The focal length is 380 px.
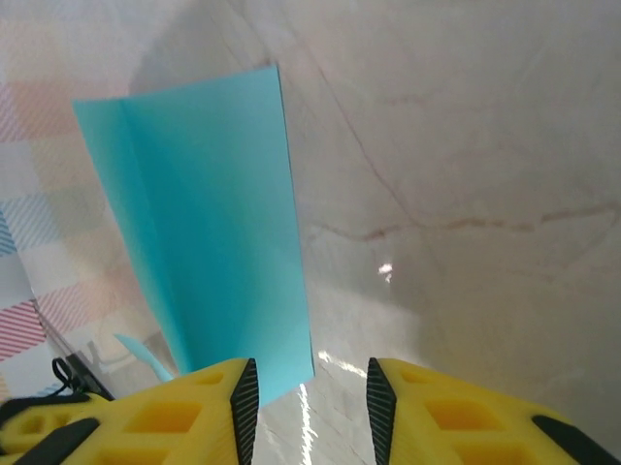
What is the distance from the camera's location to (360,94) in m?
0.09

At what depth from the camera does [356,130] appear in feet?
0.29

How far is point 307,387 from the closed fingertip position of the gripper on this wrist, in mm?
50

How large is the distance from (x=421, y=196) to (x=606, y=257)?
0.112 feet

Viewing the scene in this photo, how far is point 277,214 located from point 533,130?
71mm

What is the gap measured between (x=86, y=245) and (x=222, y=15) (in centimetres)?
24.2

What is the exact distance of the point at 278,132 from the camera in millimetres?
105

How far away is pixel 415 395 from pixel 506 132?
0.164 ft

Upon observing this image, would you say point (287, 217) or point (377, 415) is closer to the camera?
point (377, 415)

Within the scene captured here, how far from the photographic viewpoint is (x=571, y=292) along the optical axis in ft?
0.22

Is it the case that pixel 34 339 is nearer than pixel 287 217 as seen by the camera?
No

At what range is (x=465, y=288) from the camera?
0.270 feet

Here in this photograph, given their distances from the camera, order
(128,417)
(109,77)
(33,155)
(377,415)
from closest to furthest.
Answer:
(128,417), (377,415), (109,77), (33,155)

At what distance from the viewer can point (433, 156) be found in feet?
0.26

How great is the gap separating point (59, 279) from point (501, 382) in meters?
0.45

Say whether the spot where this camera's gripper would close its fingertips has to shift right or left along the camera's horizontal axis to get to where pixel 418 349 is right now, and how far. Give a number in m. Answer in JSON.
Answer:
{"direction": "right", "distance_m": 0.027}

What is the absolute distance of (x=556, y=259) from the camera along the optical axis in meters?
0.07

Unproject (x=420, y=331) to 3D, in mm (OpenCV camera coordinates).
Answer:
(28, 24, 94)

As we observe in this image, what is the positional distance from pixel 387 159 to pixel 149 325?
8.30 inches

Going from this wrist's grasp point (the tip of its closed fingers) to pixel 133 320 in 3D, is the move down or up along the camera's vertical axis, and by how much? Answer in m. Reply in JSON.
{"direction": "down", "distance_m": 0.025}

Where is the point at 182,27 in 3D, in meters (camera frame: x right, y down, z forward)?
(-0.040, -0.067, 0.122)

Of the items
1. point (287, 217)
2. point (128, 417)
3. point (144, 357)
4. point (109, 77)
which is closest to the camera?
point (128, 417)

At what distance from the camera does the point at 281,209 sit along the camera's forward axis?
115 mm

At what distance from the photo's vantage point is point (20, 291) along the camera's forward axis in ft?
2.10

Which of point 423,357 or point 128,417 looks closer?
point 128,417

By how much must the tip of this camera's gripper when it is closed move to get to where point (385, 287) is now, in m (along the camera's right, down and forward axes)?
(0.019, -0.021, 0.005)

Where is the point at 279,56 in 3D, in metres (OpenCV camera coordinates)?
(-0.007, -0.046, 0.098)
